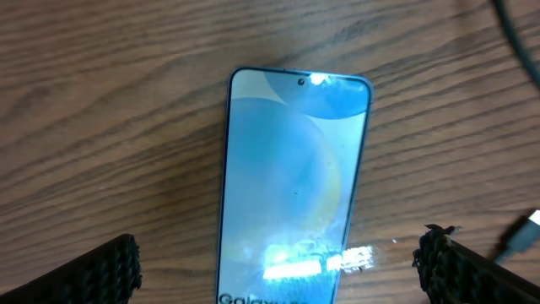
Depth-wise, along the approach, the phone at (299, 110) lies in front of the fingers by 69 millimetres.
The horizontal and vertical correction to target the phone at (299, 110) is 16 millimetres to the right and 28 millimetres up.
